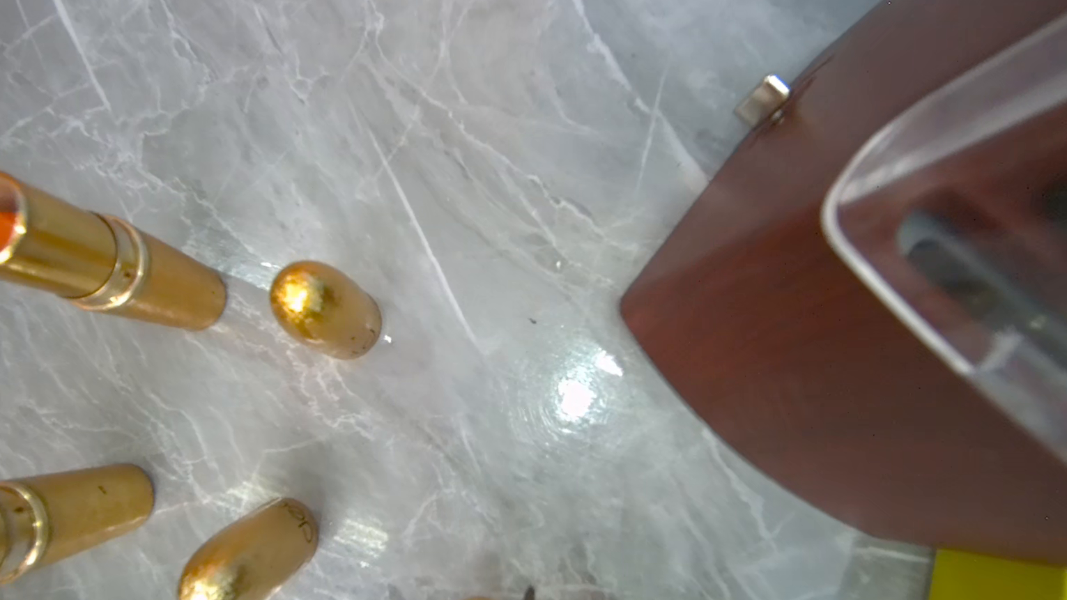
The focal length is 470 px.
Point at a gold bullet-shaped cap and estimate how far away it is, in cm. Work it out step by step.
Pixel: (250, 557)
Edge pixels: (224, 528), (269, 596)
Span in the image = √((269 − 224)² + (596 − 528)²) = 82 px
Real span ≈ 1.7 cm
Depth = focal length × real span ÷ span in the image = 470 × 1.7 ÷ 82 = 9.7 cm
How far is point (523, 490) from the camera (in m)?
0.13
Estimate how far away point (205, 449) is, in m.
0.13
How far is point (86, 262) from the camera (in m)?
0.09
